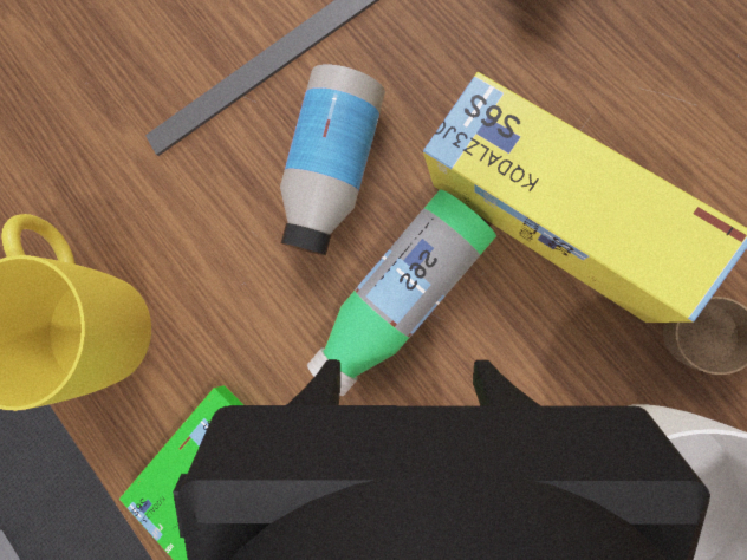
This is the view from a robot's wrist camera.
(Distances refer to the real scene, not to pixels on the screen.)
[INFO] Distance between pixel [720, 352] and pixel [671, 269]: 9.6cm
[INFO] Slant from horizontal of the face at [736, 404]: 0 deg
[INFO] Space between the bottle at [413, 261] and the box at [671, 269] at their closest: 0.4cm
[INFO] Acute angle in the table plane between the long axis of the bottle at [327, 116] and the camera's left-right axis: 75 deg
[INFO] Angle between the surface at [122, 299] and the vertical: 5 deg
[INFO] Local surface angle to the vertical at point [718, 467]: 90 deg
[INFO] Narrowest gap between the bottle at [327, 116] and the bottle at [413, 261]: 2.9cm
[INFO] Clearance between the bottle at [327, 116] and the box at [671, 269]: 4.3cm
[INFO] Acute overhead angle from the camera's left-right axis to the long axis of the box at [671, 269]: 35 deg
